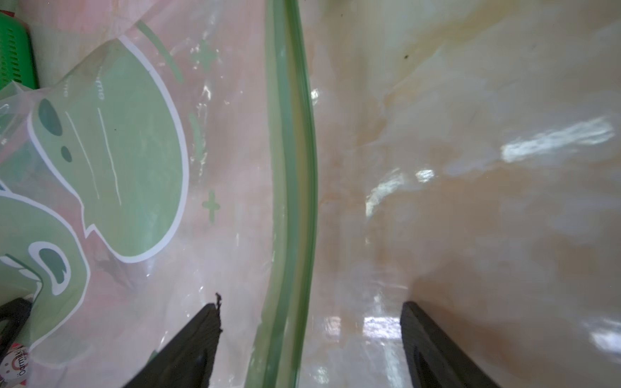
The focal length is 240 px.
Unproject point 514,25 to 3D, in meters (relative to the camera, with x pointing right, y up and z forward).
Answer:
(0.065, 0.050, 0.075)

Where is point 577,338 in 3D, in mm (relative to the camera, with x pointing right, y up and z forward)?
(83, -42, 78)

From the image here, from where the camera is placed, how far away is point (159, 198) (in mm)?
180

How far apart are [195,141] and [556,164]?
0.175 metres

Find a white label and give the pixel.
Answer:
(20, 363)

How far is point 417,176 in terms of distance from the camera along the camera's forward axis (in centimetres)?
9.5

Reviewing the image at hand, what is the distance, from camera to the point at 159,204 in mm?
181

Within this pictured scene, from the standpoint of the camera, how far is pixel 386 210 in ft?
0.336

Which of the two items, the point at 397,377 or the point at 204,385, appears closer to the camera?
the point at 204,385

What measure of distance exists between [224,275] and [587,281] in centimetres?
16.5

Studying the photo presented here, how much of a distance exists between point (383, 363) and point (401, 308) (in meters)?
0.027

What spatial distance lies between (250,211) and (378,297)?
80 millimetres

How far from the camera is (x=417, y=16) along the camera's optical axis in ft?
0.288

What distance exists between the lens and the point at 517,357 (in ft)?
0.282

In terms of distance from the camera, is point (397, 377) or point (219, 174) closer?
point (397, 377)

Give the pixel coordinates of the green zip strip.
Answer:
(289, 142)

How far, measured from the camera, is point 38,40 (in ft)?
1.018

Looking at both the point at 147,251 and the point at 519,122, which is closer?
the point at 519,122

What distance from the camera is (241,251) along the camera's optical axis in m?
0.147
